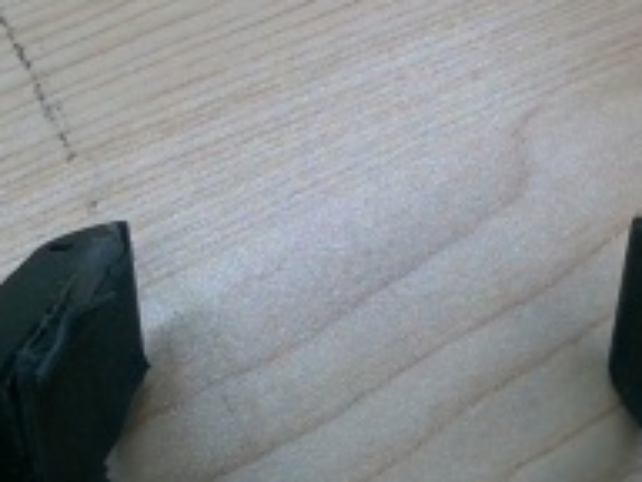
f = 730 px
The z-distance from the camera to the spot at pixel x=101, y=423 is 8.3 cm.
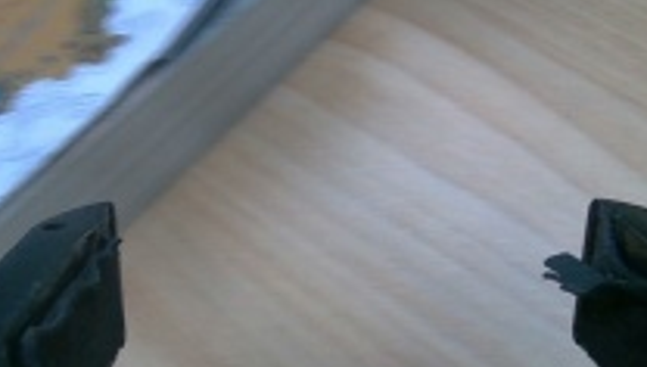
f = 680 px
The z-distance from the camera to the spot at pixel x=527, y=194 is 14.7 cm.
